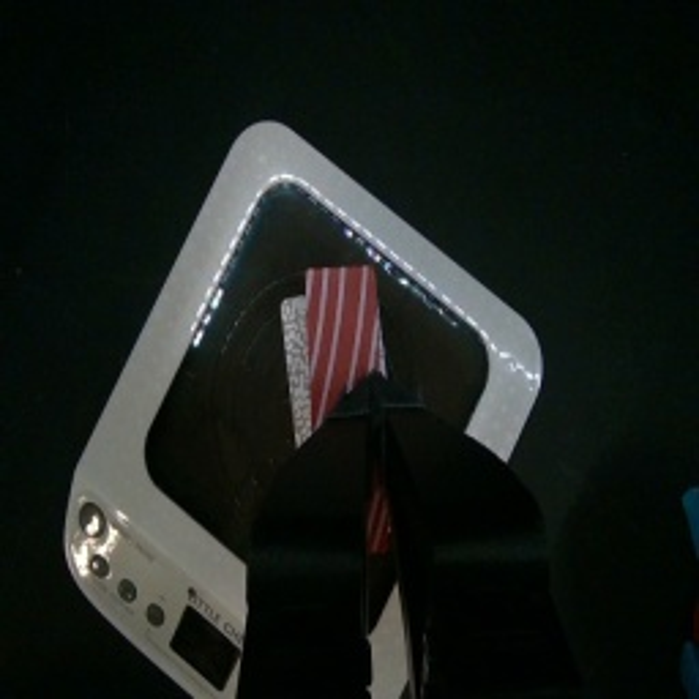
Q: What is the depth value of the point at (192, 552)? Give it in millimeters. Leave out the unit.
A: 176
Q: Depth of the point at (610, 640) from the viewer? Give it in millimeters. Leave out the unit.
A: 191
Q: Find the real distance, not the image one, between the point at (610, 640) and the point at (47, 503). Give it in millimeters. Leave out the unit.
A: 266
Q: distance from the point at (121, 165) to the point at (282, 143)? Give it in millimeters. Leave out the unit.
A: 90
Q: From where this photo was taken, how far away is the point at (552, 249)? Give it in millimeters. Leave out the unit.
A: 203
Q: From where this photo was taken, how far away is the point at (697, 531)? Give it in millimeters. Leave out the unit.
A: 190
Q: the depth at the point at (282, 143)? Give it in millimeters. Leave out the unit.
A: 187
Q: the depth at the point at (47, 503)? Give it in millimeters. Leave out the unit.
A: 204
